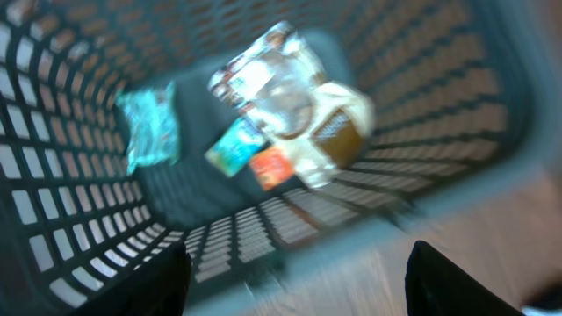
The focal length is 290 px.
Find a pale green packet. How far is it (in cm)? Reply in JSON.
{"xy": [233, 150], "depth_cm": 40.2}
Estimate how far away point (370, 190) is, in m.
0.284
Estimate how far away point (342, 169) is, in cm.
40.2
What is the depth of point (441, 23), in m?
0.286
